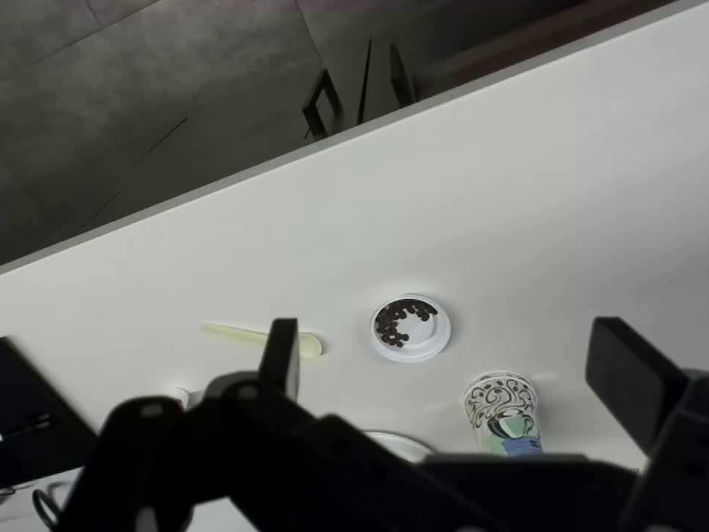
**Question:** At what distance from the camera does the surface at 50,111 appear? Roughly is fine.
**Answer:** 186 centimeters

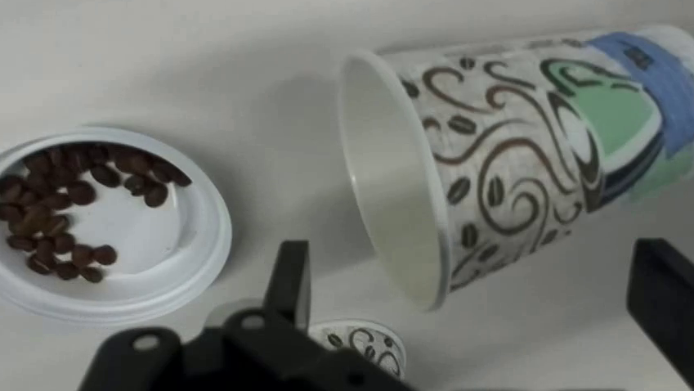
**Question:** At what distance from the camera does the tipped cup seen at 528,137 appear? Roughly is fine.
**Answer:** 17 centimeters

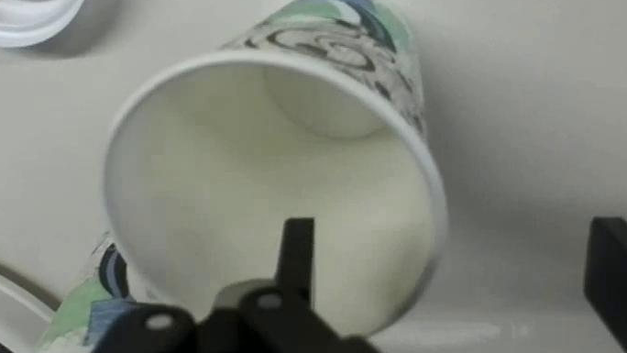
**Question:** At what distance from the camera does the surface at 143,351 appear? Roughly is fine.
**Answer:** 11 centimeters

